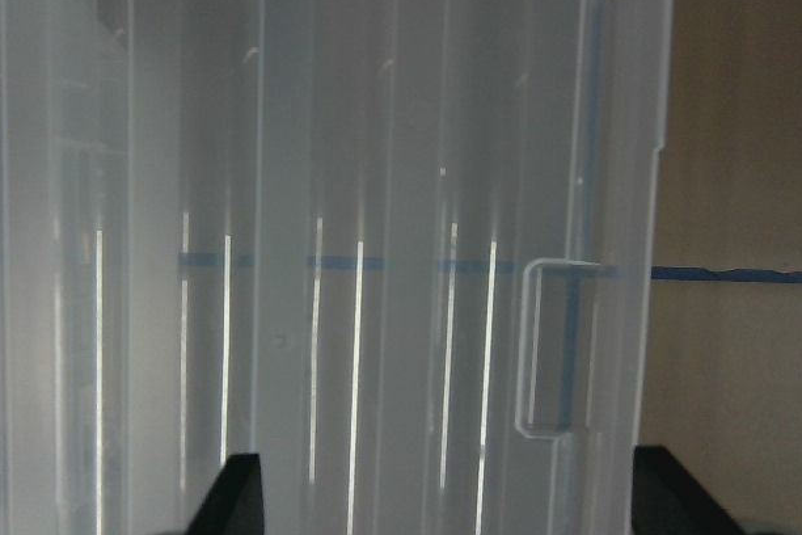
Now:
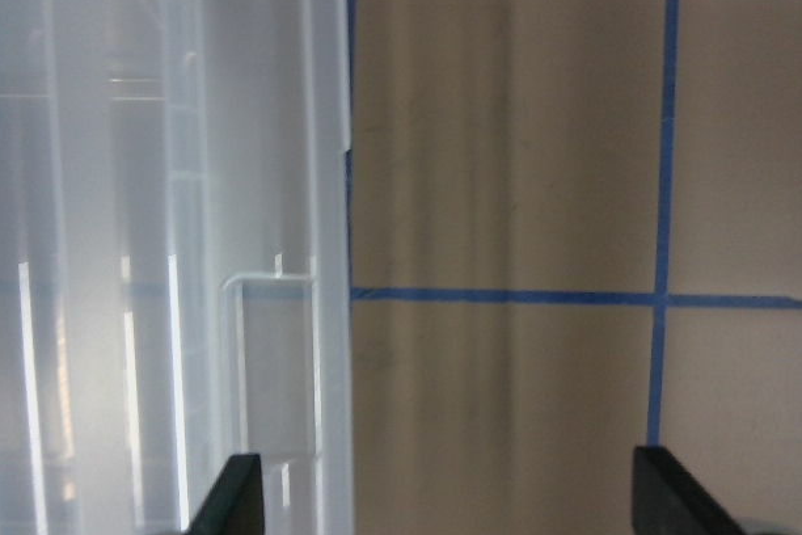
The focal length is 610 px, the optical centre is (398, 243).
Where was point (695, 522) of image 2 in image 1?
on the gripper
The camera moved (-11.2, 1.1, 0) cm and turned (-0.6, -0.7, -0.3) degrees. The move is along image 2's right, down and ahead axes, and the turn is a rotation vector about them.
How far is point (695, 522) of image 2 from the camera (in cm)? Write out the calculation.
In image 1: it moves with the camera, so can't triangulate
Estimated depth: about 11.4 cm
